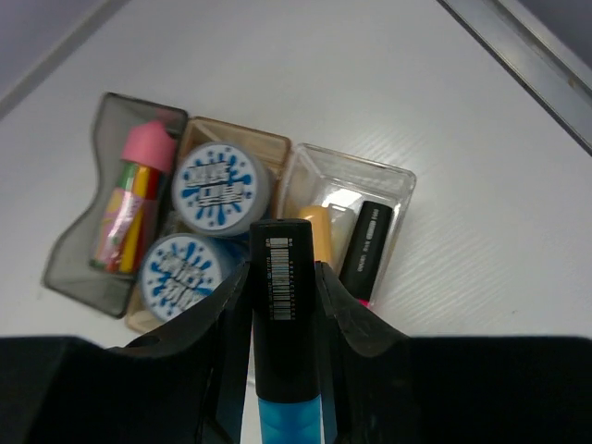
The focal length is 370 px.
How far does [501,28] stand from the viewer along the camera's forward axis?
286 millimetres

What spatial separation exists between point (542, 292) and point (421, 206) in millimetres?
102

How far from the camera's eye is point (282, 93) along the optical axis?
318 mm

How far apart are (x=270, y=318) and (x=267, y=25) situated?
29.1 cm

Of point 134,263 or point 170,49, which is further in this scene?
point 170,49

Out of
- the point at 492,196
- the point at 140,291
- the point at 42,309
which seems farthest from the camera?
the point at 42,309

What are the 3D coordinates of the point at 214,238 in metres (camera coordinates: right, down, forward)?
(-0.057, 0.009, 0.249)

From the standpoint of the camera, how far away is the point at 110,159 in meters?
0.297

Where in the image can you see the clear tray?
(388, 185)

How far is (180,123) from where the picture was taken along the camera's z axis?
277 mm

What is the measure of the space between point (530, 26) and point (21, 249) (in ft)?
1.643

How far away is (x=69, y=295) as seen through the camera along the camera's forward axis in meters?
0.274

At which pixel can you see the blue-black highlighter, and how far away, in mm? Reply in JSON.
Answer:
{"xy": [285, 324], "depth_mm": 135}

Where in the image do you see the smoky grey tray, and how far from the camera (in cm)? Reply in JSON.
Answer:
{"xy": [83, 250], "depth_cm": 29.0}

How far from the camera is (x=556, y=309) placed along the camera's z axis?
0.820ft

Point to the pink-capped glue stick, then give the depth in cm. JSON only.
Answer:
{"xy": [139, 180], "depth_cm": 29.4}

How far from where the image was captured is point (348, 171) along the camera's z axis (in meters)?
0.266

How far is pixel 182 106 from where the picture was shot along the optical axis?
1.119 ft

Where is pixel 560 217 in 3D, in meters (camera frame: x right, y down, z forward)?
(0.186, -0.005, 0.256)

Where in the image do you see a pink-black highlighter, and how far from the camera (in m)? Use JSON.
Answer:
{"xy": [365, 245], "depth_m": 0.268}

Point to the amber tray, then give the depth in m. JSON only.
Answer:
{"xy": [258, 141], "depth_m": 0.246}

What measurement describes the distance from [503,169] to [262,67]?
21.7 centimetres

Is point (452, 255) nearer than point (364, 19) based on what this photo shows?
Yes
